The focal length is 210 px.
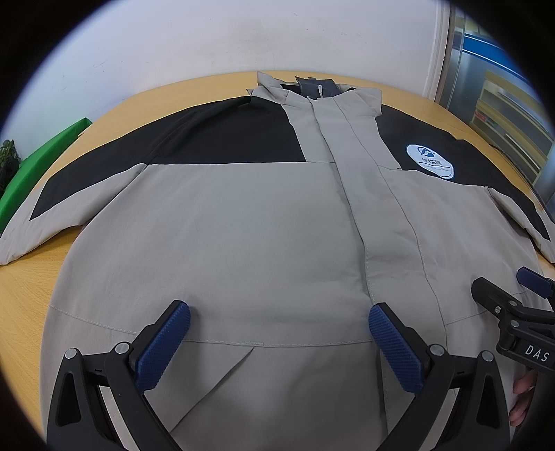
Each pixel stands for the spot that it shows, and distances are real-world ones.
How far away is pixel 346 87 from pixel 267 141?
0.284 metres

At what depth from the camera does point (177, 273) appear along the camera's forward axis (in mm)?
125

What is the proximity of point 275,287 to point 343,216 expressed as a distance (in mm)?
74

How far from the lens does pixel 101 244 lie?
13.4 cm

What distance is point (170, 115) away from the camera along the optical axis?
0.282 metres

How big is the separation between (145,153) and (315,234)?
226 millimetres

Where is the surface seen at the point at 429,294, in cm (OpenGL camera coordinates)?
(9.9, -3.6, -11.3)

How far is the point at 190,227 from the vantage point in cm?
14.7

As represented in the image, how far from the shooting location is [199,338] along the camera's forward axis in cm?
10.3

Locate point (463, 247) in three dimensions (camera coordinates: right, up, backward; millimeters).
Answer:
(157, -7, -135)

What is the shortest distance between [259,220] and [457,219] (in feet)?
0.609

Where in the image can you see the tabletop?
[27, 298]

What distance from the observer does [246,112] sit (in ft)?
0.894

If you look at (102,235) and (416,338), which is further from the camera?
(102,235)

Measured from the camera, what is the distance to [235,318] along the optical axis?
0.362ft

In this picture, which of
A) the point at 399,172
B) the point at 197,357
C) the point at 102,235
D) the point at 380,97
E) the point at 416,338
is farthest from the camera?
the point at 380,97

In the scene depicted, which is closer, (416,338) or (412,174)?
(416,338)

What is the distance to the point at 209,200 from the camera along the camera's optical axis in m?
0.164
